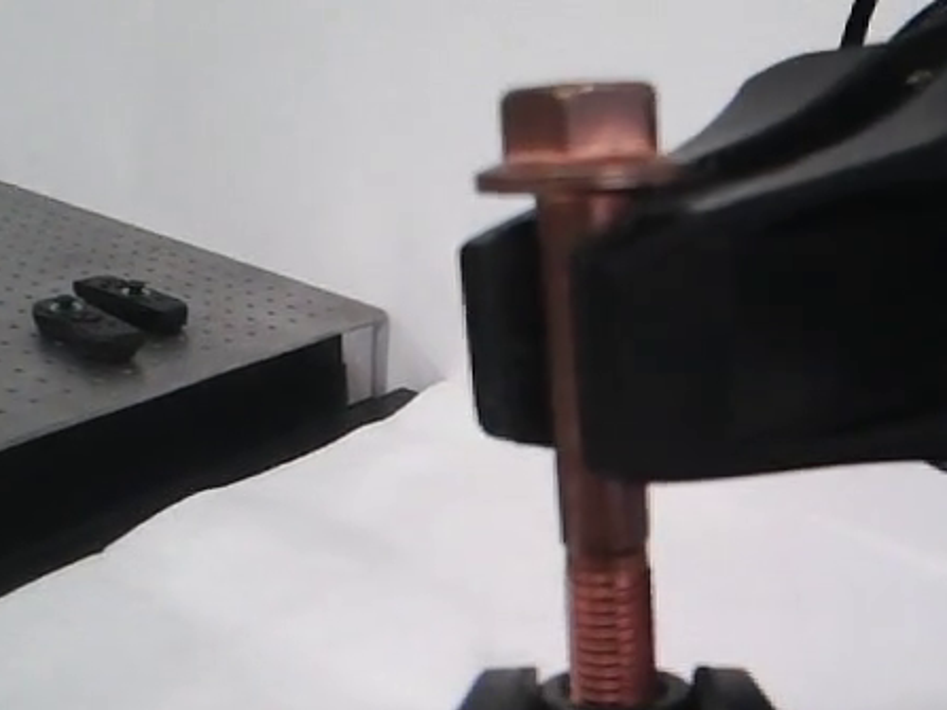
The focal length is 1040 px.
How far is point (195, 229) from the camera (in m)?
1.010
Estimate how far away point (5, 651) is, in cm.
56.7
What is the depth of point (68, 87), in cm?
101.6
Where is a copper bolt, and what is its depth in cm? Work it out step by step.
Location: (579, 138)
Opposite edges: (575, 85), (575, 700)
Apparent size = 700 − 85 = 615 px
Physical size ≈ 6.1 cm
Depth = focal length × physical size ÷ apparent size = 1040 × 6.1 ÷ 615 = 10.3 cm
